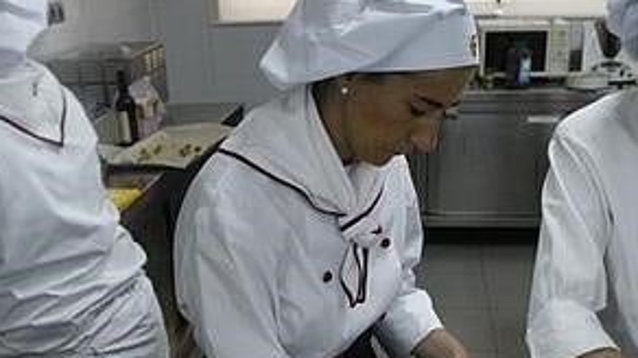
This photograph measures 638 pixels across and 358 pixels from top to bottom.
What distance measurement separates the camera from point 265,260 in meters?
1.02

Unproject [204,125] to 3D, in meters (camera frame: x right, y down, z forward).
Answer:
(-0.48, -0.22, 3.25)

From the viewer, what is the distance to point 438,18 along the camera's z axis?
999mm

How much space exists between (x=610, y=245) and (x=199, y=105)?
2921 mm

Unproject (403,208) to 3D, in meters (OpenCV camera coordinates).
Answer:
(0.15, 0.05, 1.33)

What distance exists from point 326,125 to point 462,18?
0.24 metres

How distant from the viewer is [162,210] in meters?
2.77

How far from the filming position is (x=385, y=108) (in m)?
1.05

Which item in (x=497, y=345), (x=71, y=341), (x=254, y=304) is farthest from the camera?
(x=497, y=345)

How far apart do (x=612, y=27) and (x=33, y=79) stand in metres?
1.09

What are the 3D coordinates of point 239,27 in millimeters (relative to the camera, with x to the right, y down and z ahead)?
(-418, -800, 4146)

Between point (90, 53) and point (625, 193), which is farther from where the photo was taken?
point (90, 53)

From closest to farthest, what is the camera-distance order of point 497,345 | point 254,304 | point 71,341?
point 254,304, point 71,341, point 497,345

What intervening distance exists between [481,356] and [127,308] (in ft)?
5.20

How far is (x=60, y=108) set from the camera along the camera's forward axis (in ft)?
5.21

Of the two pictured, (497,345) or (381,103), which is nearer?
(381,103)

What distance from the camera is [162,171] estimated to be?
2.70m

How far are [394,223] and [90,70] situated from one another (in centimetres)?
222

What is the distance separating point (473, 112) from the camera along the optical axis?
3.64 m

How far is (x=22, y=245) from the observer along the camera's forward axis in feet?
4.83

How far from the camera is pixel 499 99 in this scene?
3.60 meters

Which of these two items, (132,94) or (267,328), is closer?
(267,328)

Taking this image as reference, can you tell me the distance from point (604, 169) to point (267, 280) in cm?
50
